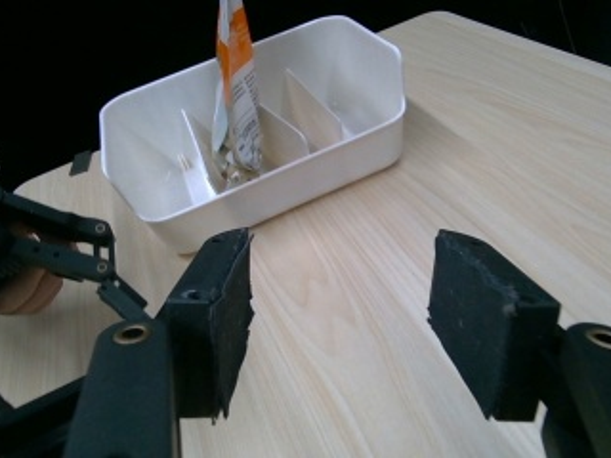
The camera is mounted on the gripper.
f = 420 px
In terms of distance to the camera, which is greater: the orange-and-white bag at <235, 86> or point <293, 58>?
point <293, 58>
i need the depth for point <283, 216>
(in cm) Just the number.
34.7
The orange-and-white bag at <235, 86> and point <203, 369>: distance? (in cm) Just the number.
27.6
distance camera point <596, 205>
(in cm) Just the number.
28.5
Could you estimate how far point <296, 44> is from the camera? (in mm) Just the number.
394
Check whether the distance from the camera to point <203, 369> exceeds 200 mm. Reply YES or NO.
NO
